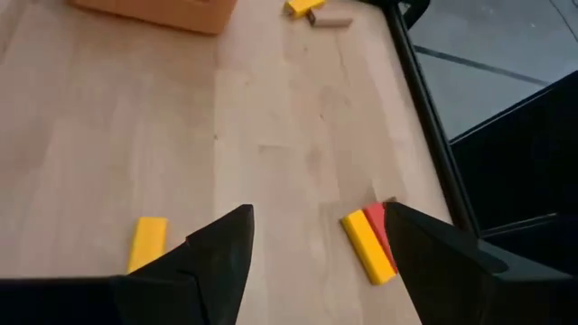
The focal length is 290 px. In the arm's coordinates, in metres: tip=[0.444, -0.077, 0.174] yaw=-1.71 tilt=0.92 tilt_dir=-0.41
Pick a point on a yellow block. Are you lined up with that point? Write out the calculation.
Yellow block: at (380, 271)
Spot straight below the gripper: (236, 278)
Gap right in the picture ≈ 0.143 m
Gap up in the picture ≈ 0.013 m
Picture right, in the arm's axes = (cos(yaw), sin(yaw)) = (cos(-1.71), sin(-1.71)) = (-0.139, -0.990)
Picture up, in the arm's axes = (-sin(yaw), cos(yaw)) = (0.990, -0.139)
Move = gap right · picture right + gap up · picture up = 0.143 · (-0.139, -0.990) + 0.013 · (0.990, -0.139) = (-0.007, -0.143) m
New position = tip + move = (0.444, -0.077) + (-0.007, -0.143) = (0.437, -0.220) m
Distance to move = √((-0.007)² + (-0.143)²) = 0.143 m
Lined up (within 0.02 m)? 0.143 ≥ 0.02, so no
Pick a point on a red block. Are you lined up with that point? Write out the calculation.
Red block: at (374, 211)
Spot straight below the gripper: (236, 278)
Gap right in the picture ≈ 0.143 m
Gap up in the picture ≈ 0.076 m
Picture right, in the arm's axes = (cos(yaw), sin(yaw)) = (cos(-1.71), sin(-1.71)) = (-0.139, -0.990)
Picture up, in the arm's axes = (-sin(yaw), cos(yaw)) = (0.990, -0.139)
Move = gap right · picture right + gap up · picture up = 0.143 · (-0.139, -0.990) + 0.076 · (0.990, -0.139) = (0.055, -0.152) m
New position = tip + move = (0.444, -0.077) + (0.055, -0.152) = (0.499, -0.229) m
Distance to move = √(0.055² + (-0.152)²) = 0.162 m
Lined up (within 0.02 m)? 0.162 ≥ 0.02, so no
